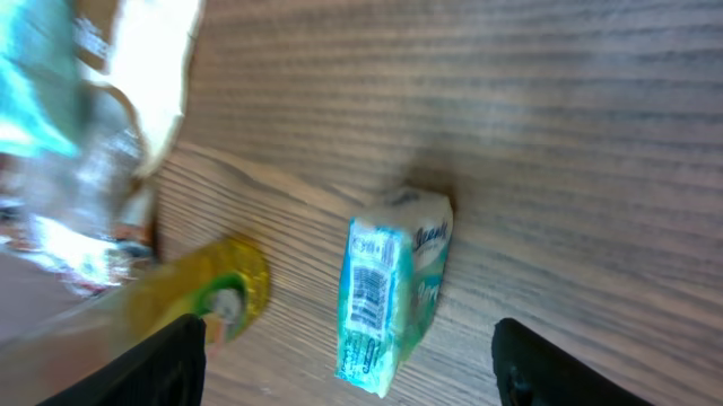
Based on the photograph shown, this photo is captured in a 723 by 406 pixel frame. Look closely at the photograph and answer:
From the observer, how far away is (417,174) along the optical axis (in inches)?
6.50

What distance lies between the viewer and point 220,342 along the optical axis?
0.196 metres

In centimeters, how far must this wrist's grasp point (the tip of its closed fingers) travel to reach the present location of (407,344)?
5.8

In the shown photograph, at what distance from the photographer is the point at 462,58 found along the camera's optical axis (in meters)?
0.145

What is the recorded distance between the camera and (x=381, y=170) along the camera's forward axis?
0.172 m

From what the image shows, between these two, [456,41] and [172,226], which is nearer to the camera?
[456,41]

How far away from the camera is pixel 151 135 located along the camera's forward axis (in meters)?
0.216

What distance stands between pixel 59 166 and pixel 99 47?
0.079 m

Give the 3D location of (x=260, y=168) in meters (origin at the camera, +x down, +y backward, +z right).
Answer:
(-0.018, -0.203, -0.054)

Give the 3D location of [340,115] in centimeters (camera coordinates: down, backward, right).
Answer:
(-4.1, -17.4, -0.8)

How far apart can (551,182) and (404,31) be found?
0.280ft

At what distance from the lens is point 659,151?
12.6 cm

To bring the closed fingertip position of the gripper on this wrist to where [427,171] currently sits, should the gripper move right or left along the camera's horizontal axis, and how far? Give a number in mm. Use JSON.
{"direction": "right", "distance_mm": 31}

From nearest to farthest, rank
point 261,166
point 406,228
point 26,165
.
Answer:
1. point 406,228
2. point 261,166
3. point 26,165

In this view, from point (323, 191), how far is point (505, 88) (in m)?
0.097

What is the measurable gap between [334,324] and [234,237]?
81 millimetres

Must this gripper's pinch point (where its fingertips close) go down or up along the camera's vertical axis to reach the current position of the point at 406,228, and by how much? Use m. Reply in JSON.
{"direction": "up", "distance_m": 0.026}

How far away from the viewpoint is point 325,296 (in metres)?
0.208

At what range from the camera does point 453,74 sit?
148 millimetres

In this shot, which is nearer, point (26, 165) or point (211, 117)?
point (211, 117)

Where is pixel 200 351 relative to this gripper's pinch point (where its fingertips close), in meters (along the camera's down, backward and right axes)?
(0.001, 0.007, -0.038)

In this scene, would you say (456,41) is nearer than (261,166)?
Yes

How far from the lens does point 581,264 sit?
14.6 centimetres

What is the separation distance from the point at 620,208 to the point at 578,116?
38mm

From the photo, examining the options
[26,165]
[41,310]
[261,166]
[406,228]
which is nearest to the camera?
[406,228]

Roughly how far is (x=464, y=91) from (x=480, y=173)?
0.034m

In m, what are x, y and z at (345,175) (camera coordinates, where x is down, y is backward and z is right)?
(-0.013, -0.181, -0.006)
